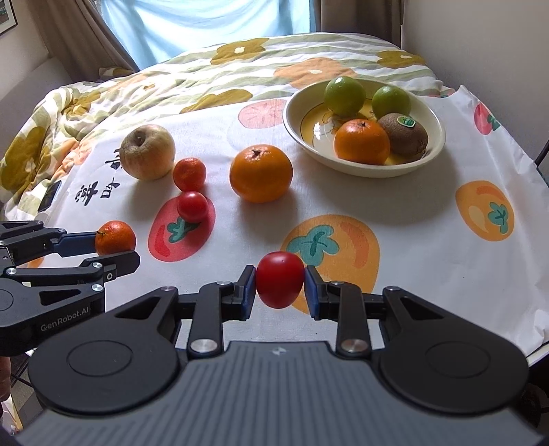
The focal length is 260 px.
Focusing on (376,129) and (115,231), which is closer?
(115,231)

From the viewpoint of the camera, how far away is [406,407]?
34 millimetres

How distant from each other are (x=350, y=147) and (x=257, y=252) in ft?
0.434

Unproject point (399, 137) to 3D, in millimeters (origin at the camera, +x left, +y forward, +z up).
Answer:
(-130, 243, 80)

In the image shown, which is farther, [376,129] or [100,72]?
[100,72]

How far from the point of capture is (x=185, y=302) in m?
0.087

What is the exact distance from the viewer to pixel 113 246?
0.164 m

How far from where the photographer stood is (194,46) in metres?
1.310

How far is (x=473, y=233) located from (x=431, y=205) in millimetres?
56

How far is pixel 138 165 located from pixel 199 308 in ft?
0.798

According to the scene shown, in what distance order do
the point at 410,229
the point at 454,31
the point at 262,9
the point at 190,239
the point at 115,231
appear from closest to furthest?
the point at 115,231 < the point at 410,229 < the point at 190,239 < the point at 454,31 < the point at 262,9

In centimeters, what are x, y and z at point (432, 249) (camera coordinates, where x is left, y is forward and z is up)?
(-14.2, 20.3, -3.4)

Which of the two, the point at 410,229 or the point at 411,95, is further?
the point at 411,95

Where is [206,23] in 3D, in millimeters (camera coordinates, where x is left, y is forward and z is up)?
(434, 1202, 1155)

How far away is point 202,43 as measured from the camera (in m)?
1.303

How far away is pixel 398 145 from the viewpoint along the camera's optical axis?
247 millimetres

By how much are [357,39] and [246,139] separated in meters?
1.069

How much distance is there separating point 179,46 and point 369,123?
63.32 inches

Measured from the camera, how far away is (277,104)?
0.367 meters

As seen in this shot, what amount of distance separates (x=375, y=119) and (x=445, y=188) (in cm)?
13.4

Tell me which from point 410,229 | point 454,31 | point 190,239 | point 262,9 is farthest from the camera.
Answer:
point 262,9

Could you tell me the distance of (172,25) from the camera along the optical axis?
1.171 metres

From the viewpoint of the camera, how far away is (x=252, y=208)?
25.6 cm
